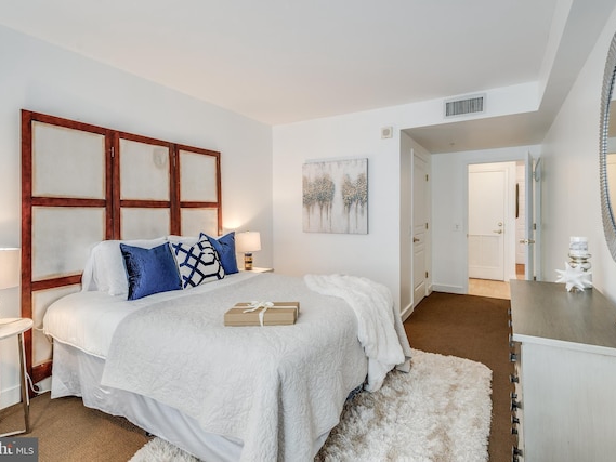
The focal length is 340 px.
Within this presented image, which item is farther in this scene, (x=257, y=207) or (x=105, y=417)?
(x=257, y=207)

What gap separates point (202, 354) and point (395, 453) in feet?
3.69

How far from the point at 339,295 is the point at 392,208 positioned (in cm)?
195

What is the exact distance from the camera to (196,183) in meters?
3.57

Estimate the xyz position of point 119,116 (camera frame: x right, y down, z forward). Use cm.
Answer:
(-164, -100, 293)

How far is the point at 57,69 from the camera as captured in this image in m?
2.53

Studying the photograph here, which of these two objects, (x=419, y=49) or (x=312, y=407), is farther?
(x=419, y=49)

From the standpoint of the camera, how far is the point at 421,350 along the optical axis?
3150 millimetres

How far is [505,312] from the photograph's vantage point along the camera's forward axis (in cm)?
436

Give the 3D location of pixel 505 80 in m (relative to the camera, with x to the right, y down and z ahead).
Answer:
(1.84, -1.41, 3.13)

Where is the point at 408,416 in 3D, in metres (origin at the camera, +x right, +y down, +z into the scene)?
(0.62, 1.15, 2.08)

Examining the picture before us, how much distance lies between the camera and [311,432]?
1.50 meters

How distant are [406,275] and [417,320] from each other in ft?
1.83

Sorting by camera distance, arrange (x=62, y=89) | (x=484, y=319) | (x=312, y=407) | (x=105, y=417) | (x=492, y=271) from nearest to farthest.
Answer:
(x=312, y=407) → (x=105, y=417) → (x=62, y=89) → (x=484, y=319) → (x=492, y=271)

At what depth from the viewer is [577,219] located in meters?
2.42

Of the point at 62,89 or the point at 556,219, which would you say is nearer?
the point at 62,89

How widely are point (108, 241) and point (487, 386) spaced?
3049 millimetres

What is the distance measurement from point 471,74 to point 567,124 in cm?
90

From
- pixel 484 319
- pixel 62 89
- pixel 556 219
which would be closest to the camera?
pixel 62 89

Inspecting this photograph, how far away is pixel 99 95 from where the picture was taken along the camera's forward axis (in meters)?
2.77

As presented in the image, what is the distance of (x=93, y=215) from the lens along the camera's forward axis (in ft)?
8.88

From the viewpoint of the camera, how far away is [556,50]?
2050 mm

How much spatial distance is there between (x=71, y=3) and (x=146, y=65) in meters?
0.81
